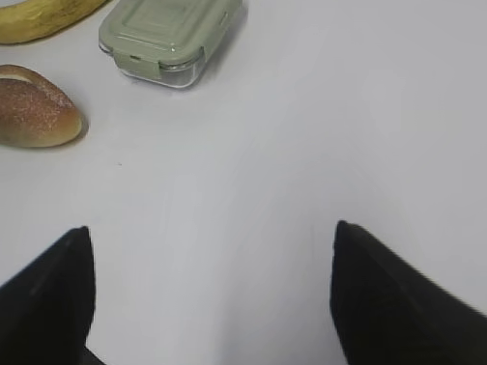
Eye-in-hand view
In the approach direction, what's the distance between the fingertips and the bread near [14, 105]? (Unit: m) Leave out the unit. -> 0.274
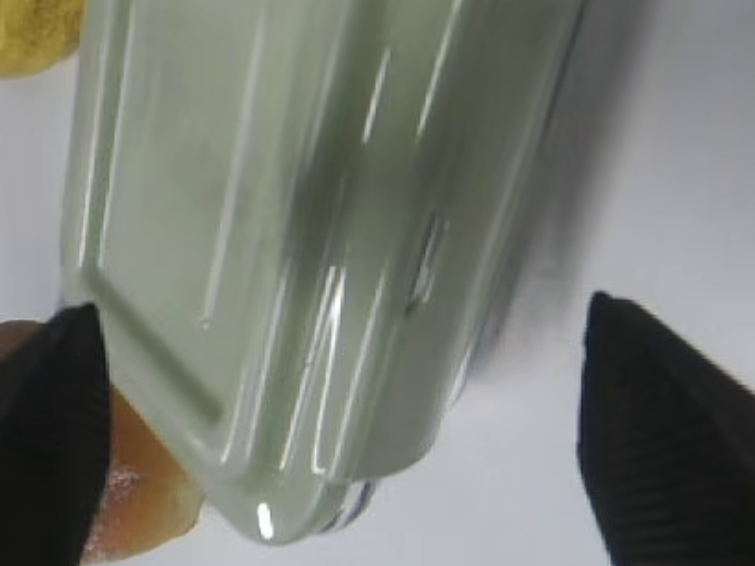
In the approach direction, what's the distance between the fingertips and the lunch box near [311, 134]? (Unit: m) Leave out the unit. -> 0.030
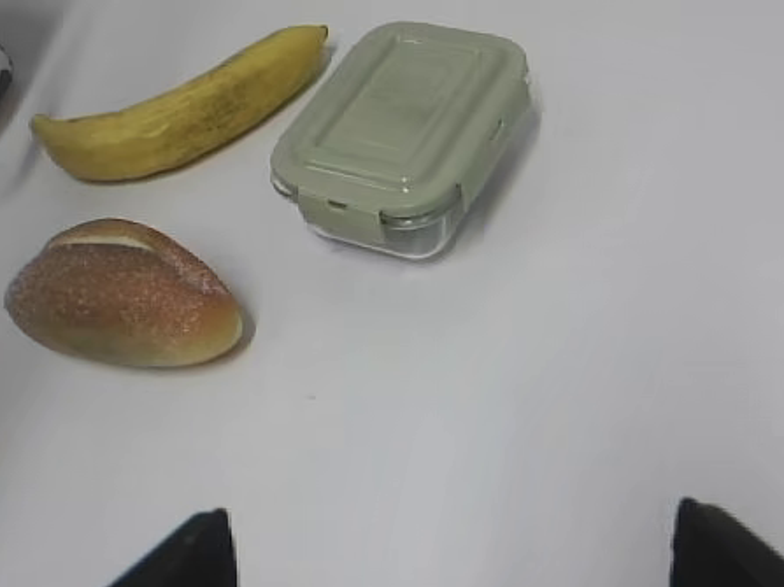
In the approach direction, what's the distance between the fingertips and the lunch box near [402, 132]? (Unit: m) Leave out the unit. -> 0.344
